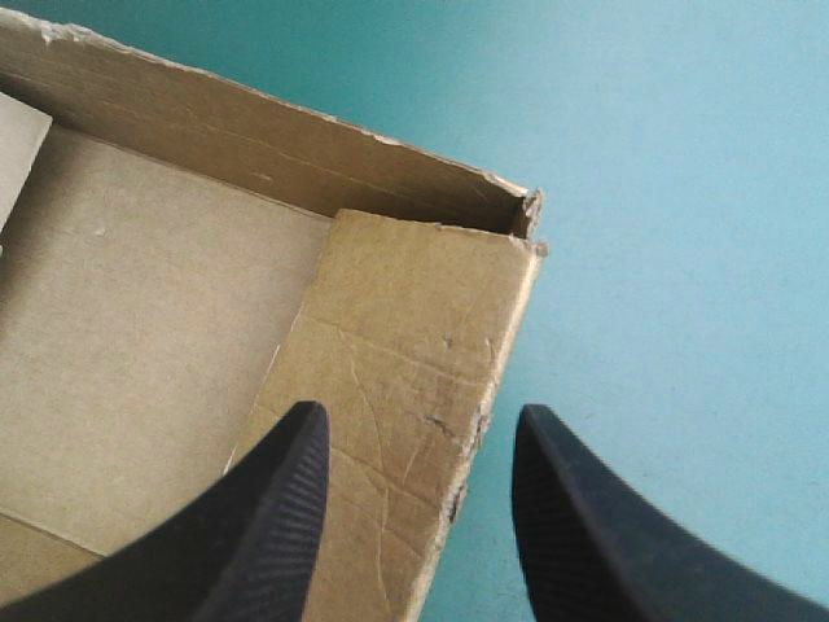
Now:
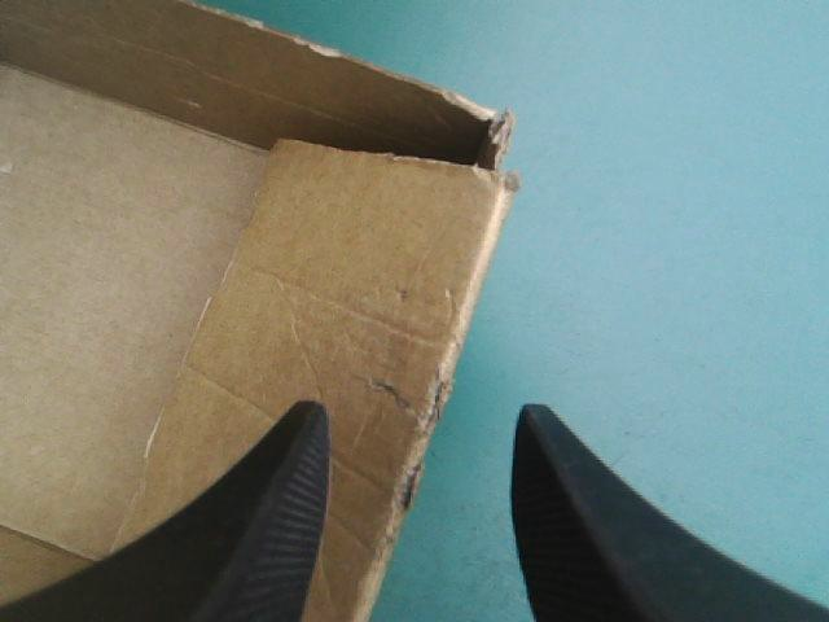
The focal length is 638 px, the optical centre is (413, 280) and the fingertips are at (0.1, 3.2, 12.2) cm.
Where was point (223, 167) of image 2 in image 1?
[287, 231]
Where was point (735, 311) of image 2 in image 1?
[744, 363]
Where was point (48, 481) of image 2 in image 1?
[127, 508]
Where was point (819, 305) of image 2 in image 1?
[822, 358]
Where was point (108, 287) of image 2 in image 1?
[184, 335]
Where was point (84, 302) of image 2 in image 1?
[164, 349]
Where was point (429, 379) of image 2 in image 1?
[471, 413]
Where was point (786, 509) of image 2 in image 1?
[794, 549]
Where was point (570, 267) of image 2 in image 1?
[593, 321]
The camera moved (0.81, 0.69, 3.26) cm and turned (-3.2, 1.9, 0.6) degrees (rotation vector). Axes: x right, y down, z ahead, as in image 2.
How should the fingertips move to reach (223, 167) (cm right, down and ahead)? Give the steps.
In image 1: (287, 231)
Lens distortion: small
Corrected for the turn = (287, 231) rotated by (3.2, -1.9, -0.6) degrees = (263, 196)
Disparity in x = 263 - 223 = 40 px
Pixels from centre = 263 - 413 = -150 px
Depth = (focal length * move right - pixels from centre * move ahead) / disparity = (638 * 0.81 - (-150) * 3.26) / 40 = (516.78 - (-489)) / 40 = 1005.78 / 40 = 25.1 cm
Right of the camera = (x - centre x) * depth / focal length = (223 - 413) * 25.1 / 638 = -7.5 cm
Down from the camera = (y - centre y) * depth / focal length = (167 - 280) * 25.1 / 638 = -4.4 cm
From the fingertips = (right, down, depth) - fingertips = (-7.5, -4.4, 25.1) - (0.1, 3.2, 12.2) = (-7.6, -7.6, 12.9) cm
Would the fingertips close on that exact spot? no
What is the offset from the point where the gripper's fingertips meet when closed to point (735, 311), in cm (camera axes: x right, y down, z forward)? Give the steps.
In image 1: (744, 363)
Lens distortion: small
Corrected for the turn = (744, 363) rotated by (3.2, -1.9, -0.6) degrees = (717, 323)
Disparity in x = 717 - 735 = -18 px
Pixels from centre = 717 - 413 = 304 px
Depth = (focal length * move right - pixels from centre * move ahead) / disparity = (638 * 0.81 - 304 * 3.26) / (-18) = (516.78 - 991.04) / (-18) = -474.26 / (-18) = 26.3 cm
Right of the camera ≈ 13.1 cm
Down from the camera ≈ 1.3 cm
From the fingertips = (right, down, depth) - fingertips = (13.1, 1.3, 26.3) - (0.1, 3.2, 12.2) = (13.0, -1.9, 14.1) cm
Would the fingertips close on that exact spot? no
